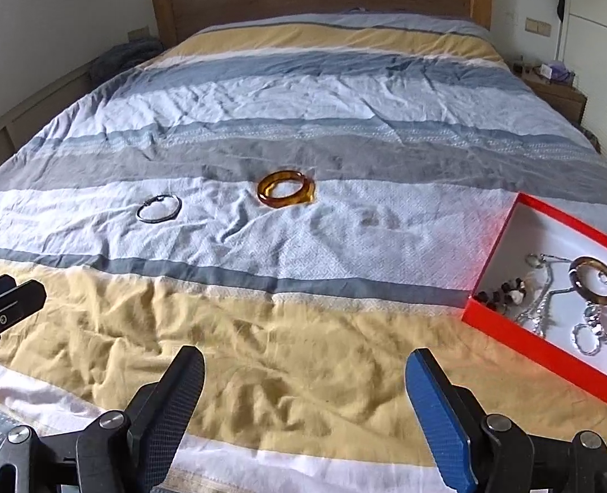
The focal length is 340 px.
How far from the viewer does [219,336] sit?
319mm

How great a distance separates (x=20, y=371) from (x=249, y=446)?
0.961 ft

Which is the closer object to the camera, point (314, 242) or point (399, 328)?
point (399, 328)

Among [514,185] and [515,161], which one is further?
[515,161]

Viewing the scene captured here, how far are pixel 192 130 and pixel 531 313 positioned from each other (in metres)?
0.696

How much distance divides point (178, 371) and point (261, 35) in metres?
1.529

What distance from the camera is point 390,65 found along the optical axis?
983 millimetres

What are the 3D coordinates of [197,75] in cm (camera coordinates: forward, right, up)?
(108.8, -37.8, 61.7)

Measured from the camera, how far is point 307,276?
36.8 cm

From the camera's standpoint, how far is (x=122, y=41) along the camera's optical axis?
172.1 centimetres

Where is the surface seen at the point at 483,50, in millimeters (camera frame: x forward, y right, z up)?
(1130, 747, 829)

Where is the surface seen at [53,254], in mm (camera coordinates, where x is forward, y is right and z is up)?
(432, -385, -7)

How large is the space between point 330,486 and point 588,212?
0.523 metres

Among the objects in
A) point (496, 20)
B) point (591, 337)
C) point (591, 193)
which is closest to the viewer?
point (591, 337)

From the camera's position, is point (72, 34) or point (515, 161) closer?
point (515, 161)

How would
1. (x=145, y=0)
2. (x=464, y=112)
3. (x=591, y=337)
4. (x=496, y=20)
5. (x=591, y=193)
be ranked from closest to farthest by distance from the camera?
1. (x=591, y=337)
2. (x=591, y=193)
3. (x=464, y=112)
4. (x=496, y=20)
5. (x=145, y=0)

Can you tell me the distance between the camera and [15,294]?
144 mm

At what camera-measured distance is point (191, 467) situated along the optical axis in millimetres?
216

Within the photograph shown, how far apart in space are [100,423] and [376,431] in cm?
22.9

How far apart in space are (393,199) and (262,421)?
31.9cm

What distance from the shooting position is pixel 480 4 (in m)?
1.277

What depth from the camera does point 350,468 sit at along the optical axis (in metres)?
0.219

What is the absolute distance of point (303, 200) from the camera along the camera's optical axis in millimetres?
462
